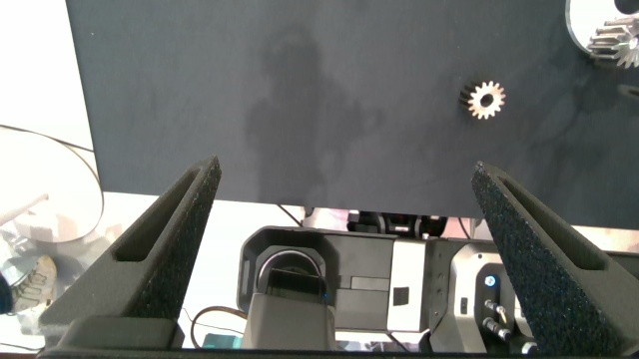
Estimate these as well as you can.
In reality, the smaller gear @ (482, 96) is 4.1 centimeters wide.
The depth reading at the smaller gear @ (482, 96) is 36.8 centimeters.
